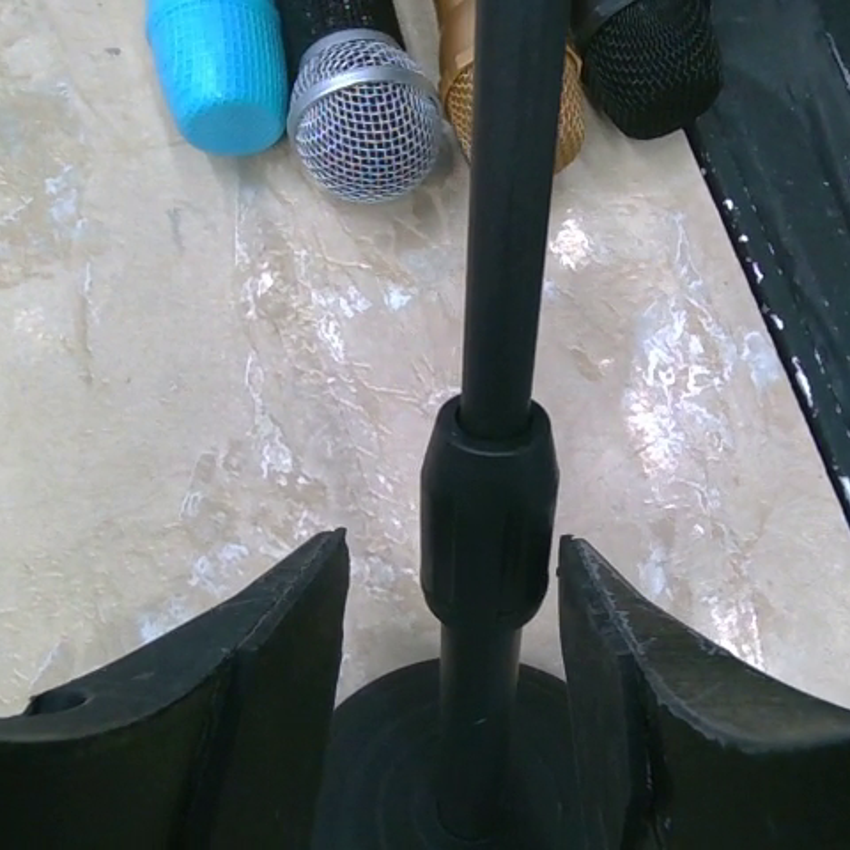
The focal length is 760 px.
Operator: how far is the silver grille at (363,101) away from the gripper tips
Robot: 15.7 cm
